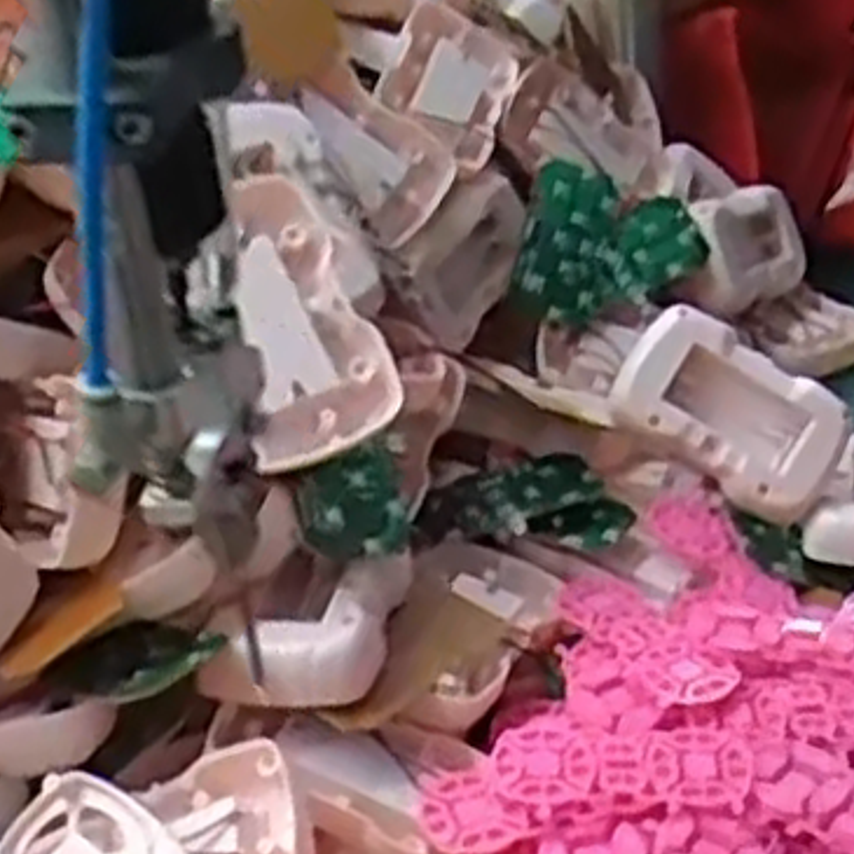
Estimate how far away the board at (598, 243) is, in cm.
65.5
